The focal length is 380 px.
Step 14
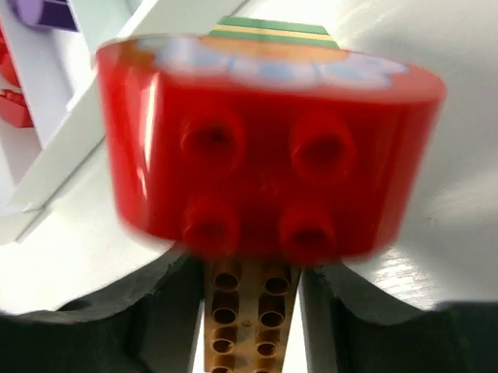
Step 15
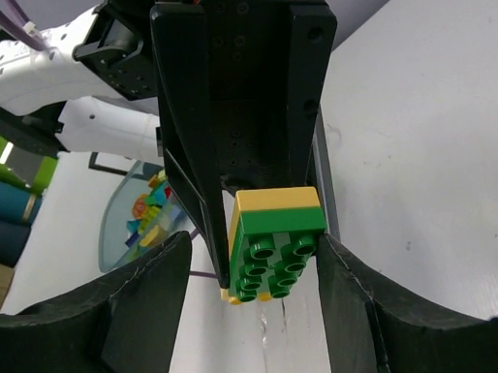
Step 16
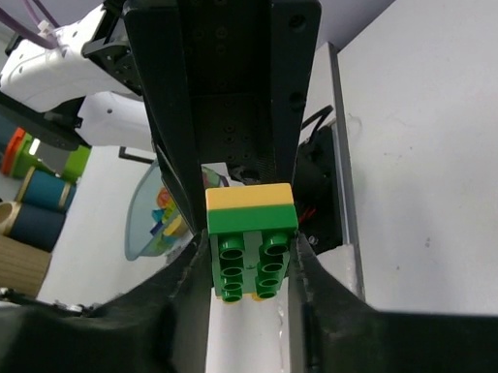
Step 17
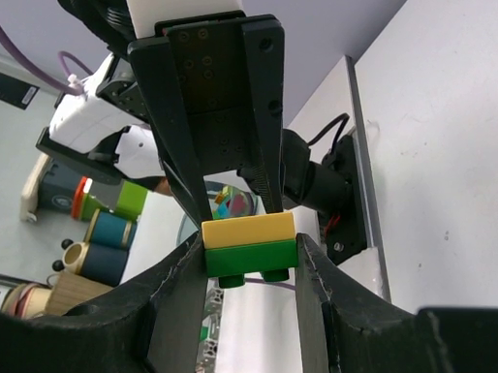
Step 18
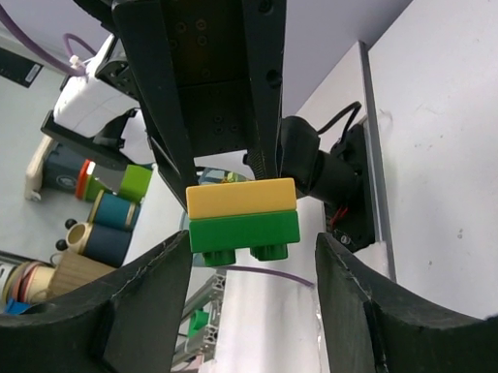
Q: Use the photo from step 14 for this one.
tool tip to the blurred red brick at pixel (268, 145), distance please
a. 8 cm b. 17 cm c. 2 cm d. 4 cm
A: a
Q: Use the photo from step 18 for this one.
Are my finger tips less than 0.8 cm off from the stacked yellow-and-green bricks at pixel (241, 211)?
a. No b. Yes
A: a
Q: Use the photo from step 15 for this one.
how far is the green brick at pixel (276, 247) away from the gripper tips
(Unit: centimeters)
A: 1 cm
